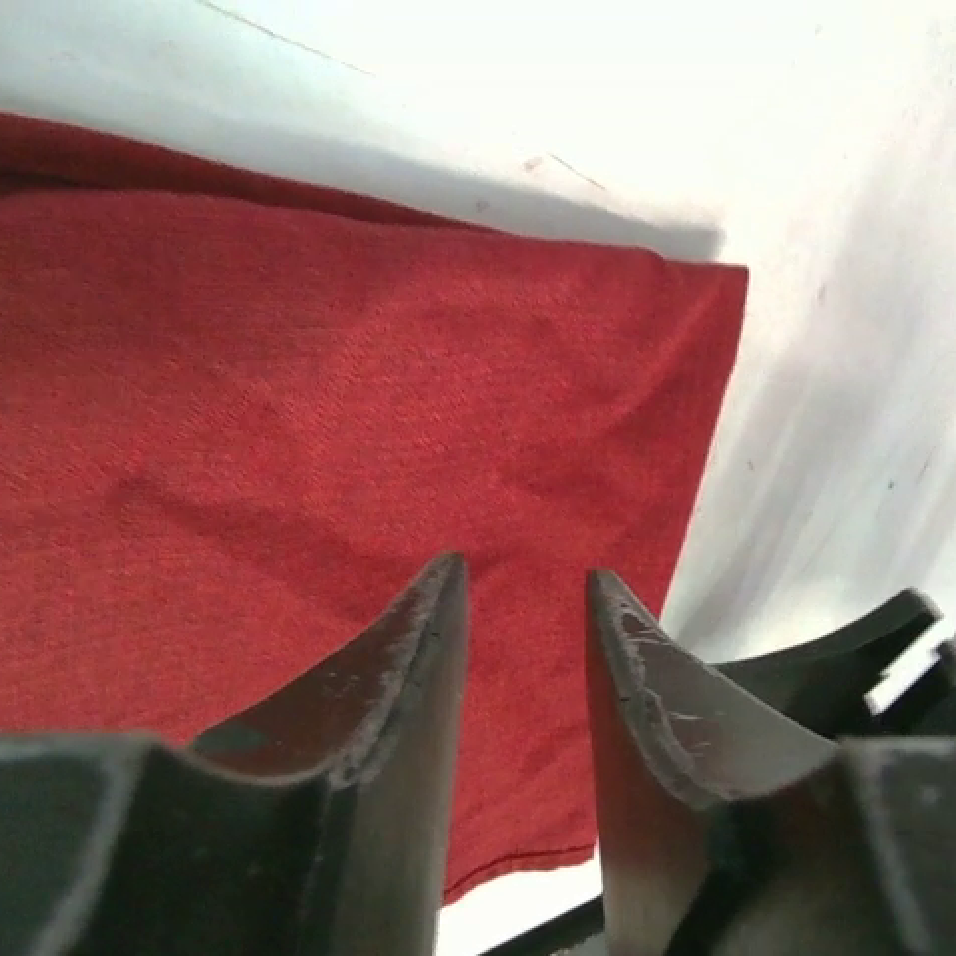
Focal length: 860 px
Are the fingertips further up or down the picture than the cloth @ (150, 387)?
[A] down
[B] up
A
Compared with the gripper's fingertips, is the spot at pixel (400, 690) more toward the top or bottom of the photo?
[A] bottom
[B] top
A
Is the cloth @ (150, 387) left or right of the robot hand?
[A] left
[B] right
A
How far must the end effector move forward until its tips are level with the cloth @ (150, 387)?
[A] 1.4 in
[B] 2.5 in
A
